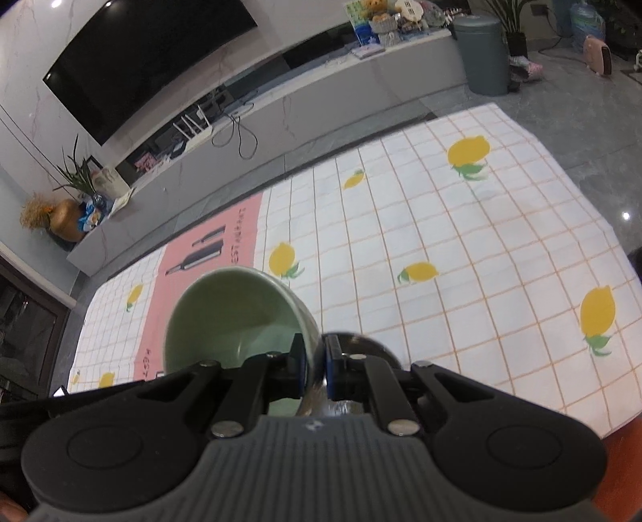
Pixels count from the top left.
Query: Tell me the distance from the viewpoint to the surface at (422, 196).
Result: Approx. 0.40 meters
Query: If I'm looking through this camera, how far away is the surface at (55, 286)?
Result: Approx. 1.92 meters
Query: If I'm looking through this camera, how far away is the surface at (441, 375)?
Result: Approx. 0.08 meters
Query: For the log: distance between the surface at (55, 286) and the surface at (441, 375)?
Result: Approx. 2.93 meters
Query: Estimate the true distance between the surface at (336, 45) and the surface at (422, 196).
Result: Approx. 1.44 meters
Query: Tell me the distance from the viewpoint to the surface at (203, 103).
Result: Approx. 1.43 meters
